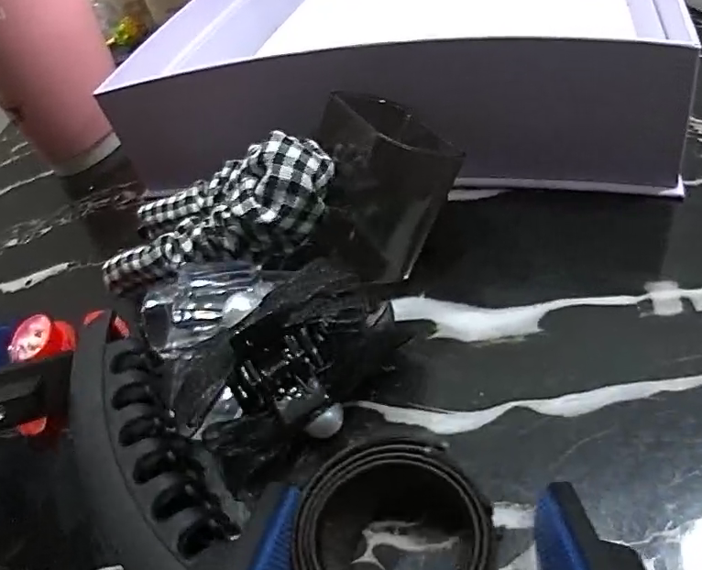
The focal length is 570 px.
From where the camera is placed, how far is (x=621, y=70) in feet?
0.470

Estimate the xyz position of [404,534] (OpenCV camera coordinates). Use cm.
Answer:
(1.2, 5.9, 12.4)

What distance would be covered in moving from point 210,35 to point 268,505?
25.3 cm

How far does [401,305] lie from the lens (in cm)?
16.9

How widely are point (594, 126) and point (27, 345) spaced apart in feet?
0.643

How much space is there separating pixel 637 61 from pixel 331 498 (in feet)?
0.467

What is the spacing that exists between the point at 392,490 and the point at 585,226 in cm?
10.6

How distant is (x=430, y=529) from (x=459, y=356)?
49mm

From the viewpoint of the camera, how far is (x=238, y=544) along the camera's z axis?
3.63 inches

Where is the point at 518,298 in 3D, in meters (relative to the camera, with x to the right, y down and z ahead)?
(0.048, 0.003, 0.159)

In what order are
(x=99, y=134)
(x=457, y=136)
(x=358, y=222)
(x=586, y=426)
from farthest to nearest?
(x=99, y=134) > (x=457, y=136) > (x=358, y=222) > (x=586, y=426)

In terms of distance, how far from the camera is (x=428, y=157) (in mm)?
147

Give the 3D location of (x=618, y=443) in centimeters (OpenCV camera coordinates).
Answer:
(6.5, 3.8, 12.3)

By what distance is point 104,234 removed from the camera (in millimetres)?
243

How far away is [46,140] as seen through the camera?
272mm

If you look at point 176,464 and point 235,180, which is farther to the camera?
point 235,180

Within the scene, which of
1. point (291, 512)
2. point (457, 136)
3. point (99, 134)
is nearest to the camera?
point (291, 512)

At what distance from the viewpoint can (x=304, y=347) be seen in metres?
0.136

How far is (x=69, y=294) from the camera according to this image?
0.222 m

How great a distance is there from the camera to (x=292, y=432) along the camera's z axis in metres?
0.139

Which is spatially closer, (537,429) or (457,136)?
(537,429)

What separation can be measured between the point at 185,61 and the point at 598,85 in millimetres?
197

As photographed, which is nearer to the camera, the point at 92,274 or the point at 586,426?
the point at 586,426
